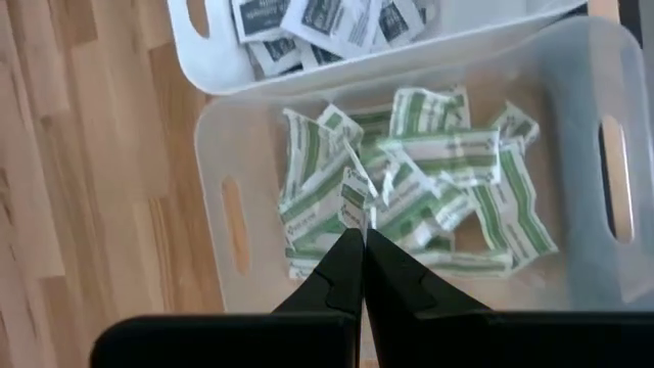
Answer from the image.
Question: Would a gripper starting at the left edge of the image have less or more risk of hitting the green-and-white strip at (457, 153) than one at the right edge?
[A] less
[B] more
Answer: A

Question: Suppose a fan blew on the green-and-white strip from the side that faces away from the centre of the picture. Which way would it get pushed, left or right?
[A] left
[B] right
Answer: A

